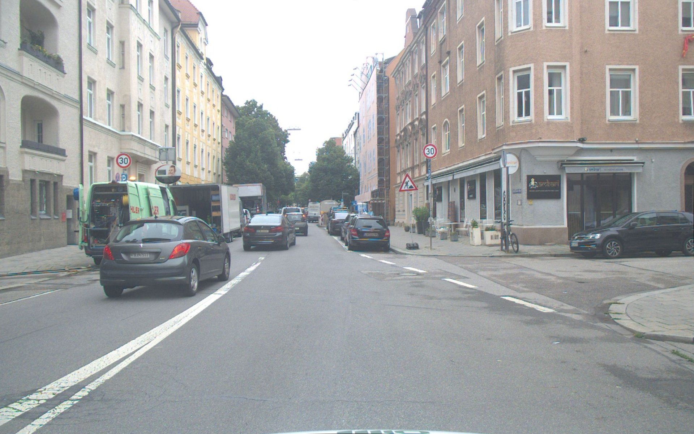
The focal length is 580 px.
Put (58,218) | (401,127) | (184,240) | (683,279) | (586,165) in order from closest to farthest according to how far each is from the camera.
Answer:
1. (184,240)
2. (683,279)
3. (586,165)
4. (58,218)
5. (401,127)

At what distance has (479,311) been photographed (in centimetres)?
928

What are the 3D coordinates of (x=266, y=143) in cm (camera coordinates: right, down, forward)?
(-1026, -792, 6970)

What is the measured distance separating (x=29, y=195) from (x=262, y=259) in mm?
10247

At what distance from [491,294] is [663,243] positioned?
10324 mm

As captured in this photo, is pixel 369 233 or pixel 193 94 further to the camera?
pixel 193 94

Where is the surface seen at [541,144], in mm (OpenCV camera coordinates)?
(7338, -2566, 22687)

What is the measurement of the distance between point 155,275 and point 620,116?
20091mm

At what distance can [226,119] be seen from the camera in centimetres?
7947

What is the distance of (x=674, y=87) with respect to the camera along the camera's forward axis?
23.6 metres

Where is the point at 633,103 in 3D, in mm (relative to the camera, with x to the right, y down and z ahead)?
(11359, -4251, 23626)

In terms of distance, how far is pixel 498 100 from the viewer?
24.8m

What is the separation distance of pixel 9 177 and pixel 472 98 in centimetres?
2104

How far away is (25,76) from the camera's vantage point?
22454mm

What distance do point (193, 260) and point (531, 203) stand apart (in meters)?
15.8

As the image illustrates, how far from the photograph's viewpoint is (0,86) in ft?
68.3

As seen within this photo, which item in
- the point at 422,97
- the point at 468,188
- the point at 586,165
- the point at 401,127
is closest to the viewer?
the point at 586,165

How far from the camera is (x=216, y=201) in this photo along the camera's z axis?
29153 millimetres

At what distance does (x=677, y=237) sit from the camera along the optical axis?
18491 millimetres

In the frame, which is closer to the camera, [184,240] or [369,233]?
[184,240]

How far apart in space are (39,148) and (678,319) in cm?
2295

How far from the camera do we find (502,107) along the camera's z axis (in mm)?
24646
